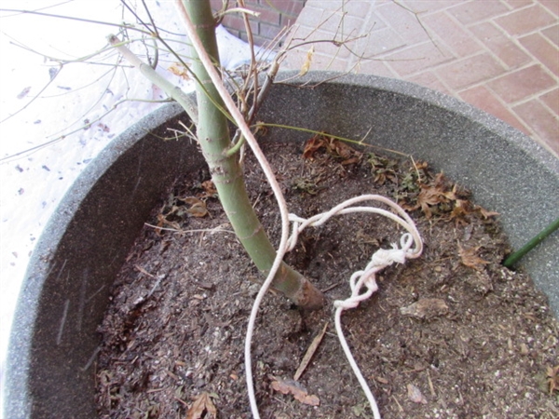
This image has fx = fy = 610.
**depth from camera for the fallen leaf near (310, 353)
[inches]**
around 21.6 in

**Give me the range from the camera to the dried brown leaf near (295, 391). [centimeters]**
around 52.8 cm

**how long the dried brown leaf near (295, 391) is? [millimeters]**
around 45 mm

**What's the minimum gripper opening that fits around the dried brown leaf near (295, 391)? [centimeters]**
around 1.3 cm

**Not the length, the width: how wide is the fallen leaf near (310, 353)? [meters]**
around 0.007 m

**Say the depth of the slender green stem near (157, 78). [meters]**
around 0.476 m

